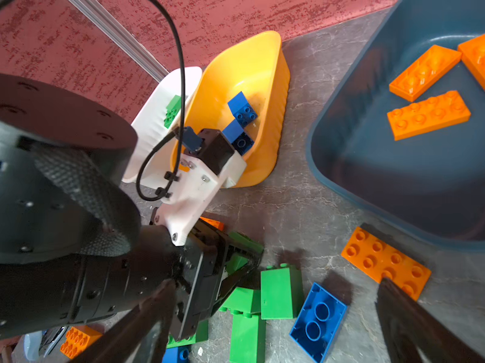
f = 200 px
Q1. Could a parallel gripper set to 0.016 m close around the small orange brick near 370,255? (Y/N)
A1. N

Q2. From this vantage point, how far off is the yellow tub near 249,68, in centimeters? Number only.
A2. 38.8

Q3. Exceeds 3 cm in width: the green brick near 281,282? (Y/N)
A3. Y

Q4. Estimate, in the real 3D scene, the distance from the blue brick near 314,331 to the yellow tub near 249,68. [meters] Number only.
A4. 0.389

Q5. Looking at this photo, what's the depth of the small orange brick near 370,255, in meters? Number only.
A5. 0.185

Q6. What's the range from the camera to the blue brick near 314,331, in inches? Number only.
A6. 6.8

